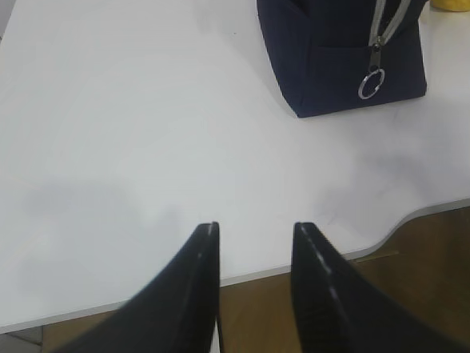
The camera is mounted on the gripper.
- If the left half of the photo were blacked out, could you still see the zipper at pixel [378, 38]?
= yes
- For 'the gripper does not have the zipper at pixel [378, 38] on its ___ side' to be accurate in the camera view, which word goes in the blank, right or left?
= left
